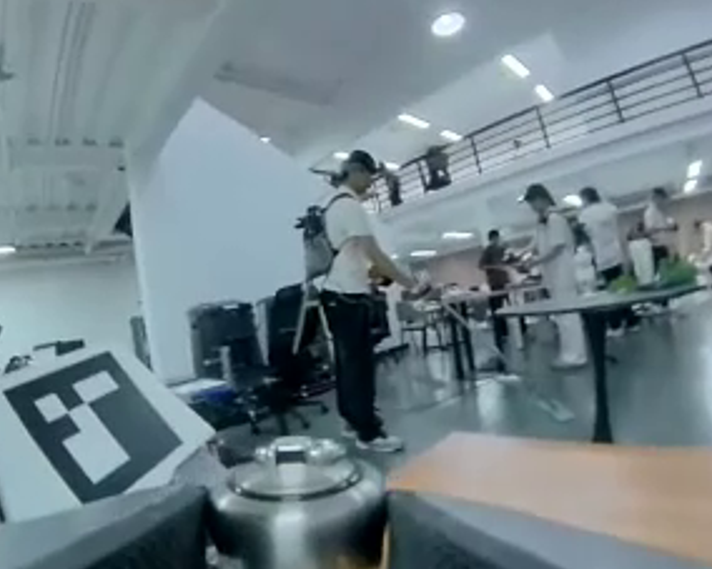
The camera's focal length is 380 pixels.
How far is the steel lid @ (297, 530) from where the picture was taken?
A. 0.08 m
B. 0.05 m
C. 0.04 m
A. 0.08 m
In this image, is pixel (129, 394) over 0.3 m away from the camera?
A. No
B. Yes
A. No
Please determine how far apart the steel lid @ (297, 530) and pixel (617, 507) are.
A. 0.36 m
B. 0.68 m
B. 0.68 m
